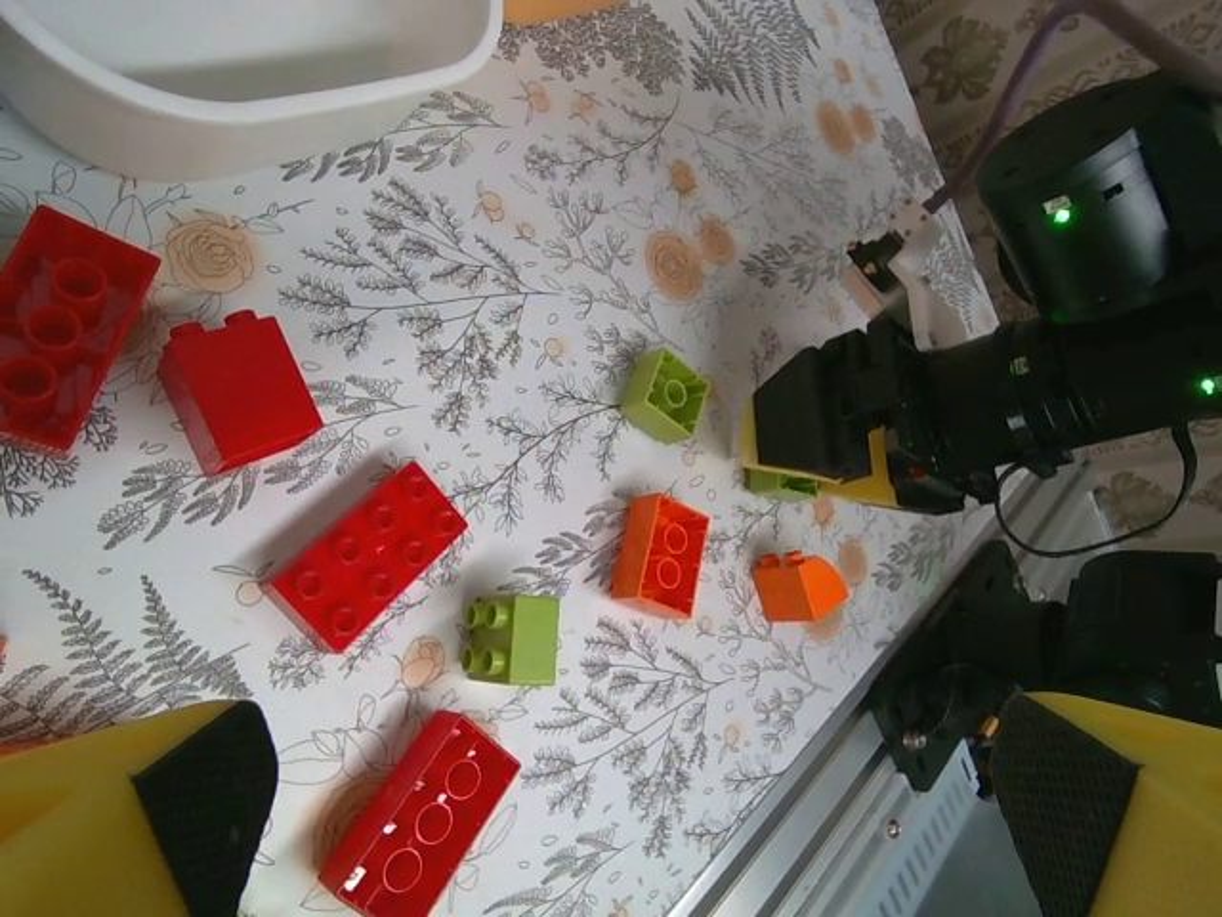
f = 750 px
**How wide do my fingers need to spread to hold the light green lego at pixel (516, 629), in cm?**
3.4 cm

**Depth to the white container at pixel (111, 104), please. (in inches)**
7.4 in

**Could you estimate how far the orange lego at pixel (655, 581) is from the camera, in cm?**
31.9 cm

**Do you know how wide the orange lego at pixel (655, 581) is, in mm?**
37 mm

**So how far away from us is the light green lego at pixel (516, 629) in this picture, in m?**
0.262 m

